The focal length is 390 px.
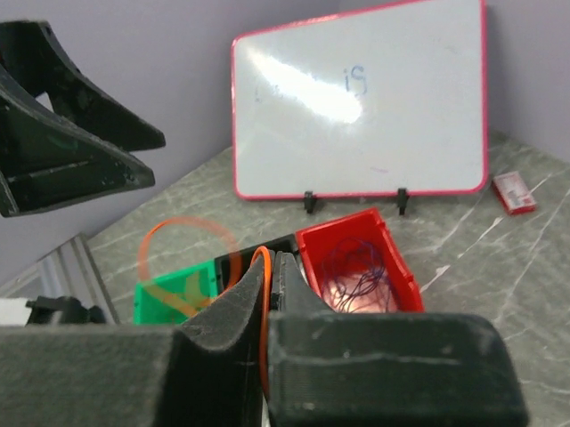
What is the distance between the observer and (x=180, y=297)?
579mm

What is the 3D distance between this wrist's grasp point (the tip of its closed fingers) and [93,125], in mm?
231

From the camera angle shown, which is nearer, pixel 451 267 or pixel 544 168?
pixel 451 267

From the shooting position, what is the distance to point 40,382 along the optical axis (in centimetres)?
3.1

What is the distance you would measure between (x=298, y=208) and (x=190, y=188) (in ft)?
0.802

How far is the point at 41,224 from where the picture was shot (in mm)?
726

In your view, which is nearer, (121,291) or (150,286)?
(150,286)

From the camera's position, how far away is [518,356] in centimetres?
45.0

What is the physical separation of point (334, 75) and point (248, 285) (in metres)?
0.589

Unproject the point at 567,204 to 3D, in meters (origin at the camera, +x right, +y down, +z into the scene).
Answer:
(0.416, -0.014, 0.555)

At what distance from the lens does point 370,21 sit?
60.7 centimetres

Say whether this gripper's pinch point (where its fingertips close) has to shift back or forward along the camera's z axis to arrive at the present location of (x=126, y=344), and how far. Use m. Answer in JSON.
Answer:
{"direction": "back", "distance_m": 0.116}

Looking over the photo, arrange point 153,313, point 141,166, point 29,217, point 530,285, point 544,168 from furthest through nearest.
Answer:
point 29,217 > point 544,168 > point 153,313 > point 530,285 > point 141,166

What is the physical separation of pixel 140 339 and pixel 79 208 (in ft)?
2.658

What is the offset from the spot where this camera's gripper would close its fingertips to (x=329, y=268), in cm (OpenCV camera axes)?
(7.1, 6.5, 43.4)

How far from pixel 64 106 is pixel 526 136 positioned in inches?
26.47

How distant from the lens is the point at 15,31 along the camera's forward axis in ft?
0.842

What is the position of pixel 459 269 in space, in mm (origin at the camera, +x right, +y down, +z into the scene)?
(244, 79, 535)

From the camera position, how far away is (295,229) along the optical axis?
65.4 cm

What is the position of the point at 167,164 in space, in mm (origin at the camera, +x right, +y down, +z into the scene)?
(-240, -102, 797)

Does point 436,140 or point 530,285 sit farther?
point 436,140

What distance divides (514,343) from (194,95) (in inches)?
26.32

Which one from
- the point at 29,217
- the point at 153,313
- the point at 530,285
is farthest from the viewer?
the point at 29,217

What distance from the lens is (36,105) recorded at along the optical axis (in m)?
0.217

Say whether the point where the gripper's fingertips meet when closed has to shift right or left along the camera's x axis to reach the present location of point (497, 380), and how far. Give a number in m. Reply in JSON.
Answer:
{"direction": "right", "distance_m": 0.020}

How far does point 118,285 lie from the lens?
67.4 centimetres

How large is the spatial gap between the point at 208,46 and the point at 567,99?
0.600 metres
